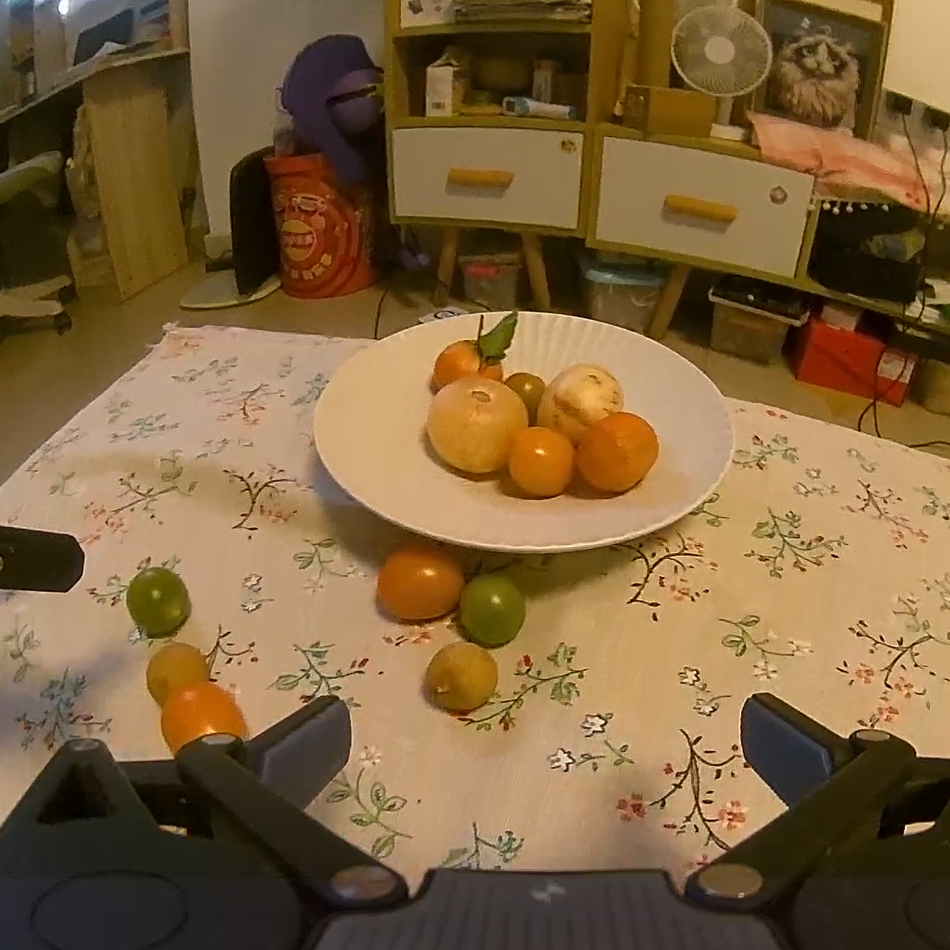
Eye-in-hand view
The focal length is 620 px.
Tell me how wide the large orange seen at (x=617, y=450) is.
1.5 in.
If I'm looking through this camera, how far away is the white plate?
12.4 in.
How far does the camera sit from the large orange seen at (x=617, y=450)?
10.7 in.
